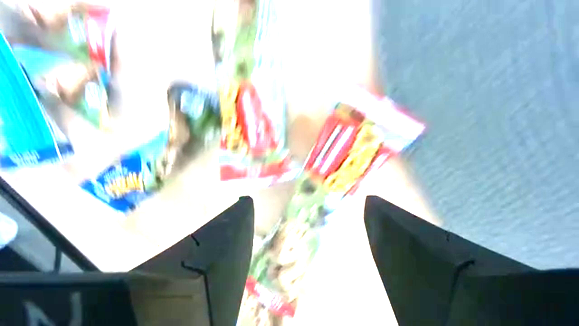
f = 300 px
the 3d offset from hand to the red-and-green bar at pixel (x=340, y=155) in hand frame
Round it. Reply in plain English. The red-and-green bar at pixel (x=340, y=155) is 1 cm right, 1 cm up and 3 cm forward.
